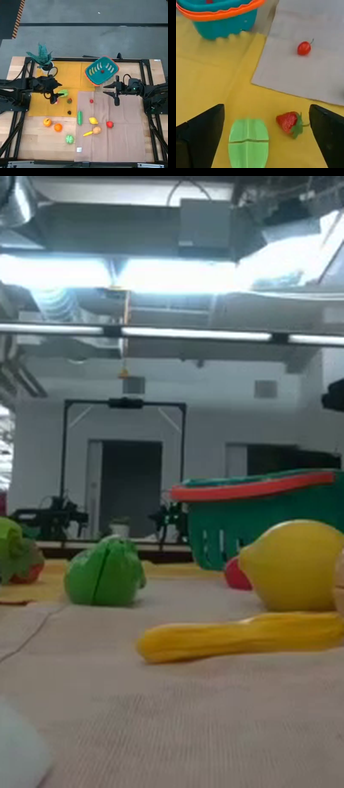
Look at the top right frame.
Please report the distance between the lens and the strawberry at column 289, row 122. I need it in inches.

approximately 8.1 inches

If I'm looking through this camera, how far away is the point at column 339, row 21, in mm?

approximately 359 millimetres

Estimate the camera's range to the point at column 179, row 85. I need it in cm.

approximately 25.2 centimetres

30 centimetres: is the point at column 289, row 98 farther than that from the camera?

nope

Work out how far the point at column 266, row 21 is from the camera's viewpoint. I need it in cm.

approximately 35.5 centimetres

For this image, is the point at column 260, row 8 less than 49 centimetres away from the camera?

yep

